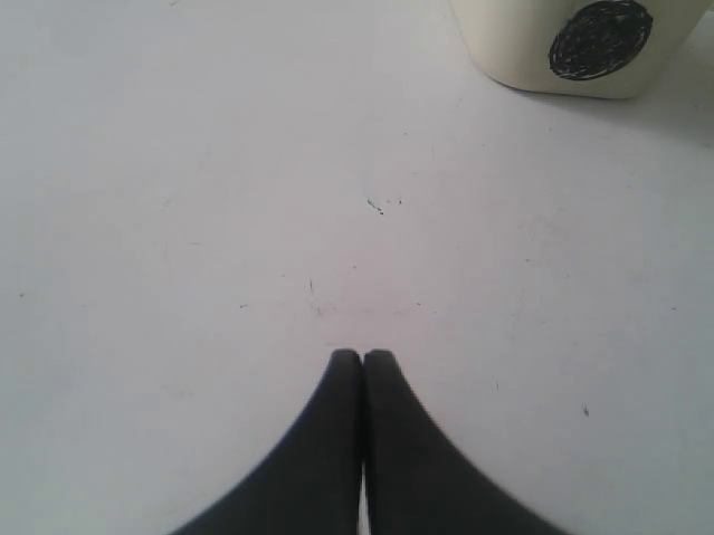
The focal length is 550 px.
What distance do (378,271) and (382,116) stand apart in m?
0.15

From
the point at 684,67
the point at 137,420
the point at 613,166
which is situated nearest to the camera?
the point at 137,420

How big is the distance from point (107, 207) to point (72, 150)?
5.5 centimetres

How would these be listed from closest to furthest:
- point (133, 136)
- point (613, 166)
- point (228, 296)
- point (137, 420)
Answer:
1. point (137, 420)
2. point (228, 296)
3. point (133, 136)
4. point (613, 166)

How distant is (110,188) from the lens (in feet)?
1.05

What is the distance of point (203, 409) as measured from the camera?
0.24 meters

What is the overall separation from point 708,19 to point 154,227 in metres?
0.60

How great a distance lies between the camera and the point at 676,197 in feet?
1.33

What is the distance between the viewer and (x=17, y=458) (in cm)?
21.0

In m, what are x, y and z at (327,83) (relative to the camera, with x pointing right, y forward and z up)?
(-0.023, 0.426, 0.144)

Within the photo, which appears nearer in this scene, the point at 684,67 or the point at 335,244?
the point at 335,244

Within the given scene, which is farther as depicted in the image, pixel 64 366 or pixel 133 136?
pixel 133 136

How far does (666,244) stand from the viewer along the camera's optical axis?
372mm

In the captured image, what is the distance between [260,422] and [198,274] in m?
0.09

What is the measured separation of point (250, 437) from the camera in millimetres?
234

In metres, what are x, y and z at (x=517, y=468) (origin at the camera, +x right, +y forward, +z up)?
(0.071, 0.249, -0.089)

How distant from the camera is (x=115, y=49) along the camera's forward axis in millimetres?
407

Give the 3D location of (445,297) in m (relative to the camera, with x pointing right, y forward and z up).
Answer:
(0.050, 0.312, -0.017)

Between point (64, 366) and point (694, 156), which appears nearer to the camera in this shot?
point (64, 366)

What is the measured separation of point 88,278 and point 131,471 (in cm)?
10.7

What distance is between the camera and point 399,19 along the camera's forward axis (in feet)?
1.62

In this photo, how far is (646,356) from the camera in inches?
12.19

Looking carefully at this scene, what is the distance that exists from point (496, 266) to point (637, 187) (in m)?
0.15
